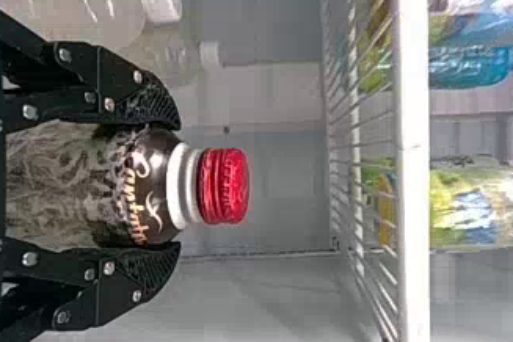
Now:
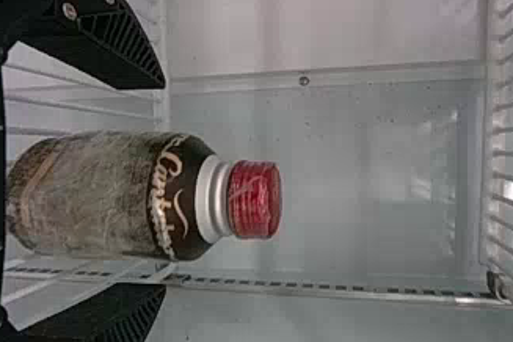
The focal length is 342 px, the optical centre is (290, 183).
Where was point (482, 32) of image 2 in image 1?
[322, 106]
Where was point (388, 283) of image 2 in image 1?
[280, 249]
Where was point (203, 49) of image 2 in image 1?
hidden
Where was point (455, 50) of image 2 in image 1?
[310, 115]
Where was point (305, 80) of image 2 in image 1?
[227, 130]
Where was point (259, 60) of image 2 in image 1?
[197, 119]
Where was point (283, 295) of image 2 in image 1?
[218, 261]
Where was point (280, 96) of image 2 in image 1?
[211, 140]
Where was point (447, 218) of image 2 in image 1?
[312, 209]
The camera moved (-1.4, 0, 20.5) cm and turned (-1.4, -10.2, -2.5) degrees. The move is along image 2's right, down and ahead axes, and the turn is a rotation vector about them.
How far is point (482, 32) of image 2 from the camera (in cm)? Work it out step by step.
Match in image 1: (322, 106)
Lens distortion: small
With the camera's turn undone = (322, 106) rotated by (1.4, 10.2, 2.5) degrees = (389, 97)
Disparity in x = 389 - 482 = -93 px
Pixels from centre = 389 - 290 = 99 px
Depth = (focal length × move right - pixels from centre × move ahead) / disparity = (342 × (-1.4) - 99 × 20.5) / (-93) = (-478.8 - 2029.5) / (-93) = -2508.3 / (-93) = 27.0 cm
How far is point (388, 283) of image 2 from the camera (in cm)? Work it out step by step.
Match in image 1: (280, 249)
Lens distortion: small
With the camera's turn undone = (280, 249) rotated by (1.4, 10.2, 2.5) degrees = (338, 242)
Disparity in x = 338 - 388 = -50 px
Pixels from centre = 338 - 290 = 48 px
Depth = (focal length × move right - pixels from centre × move ahead) / disparity = (342 × (-1.4) - 48 × 20.5) / (-50) = (-478.8 - 984) / (-50) = -1462.8 / (-50) = 29.3 cm
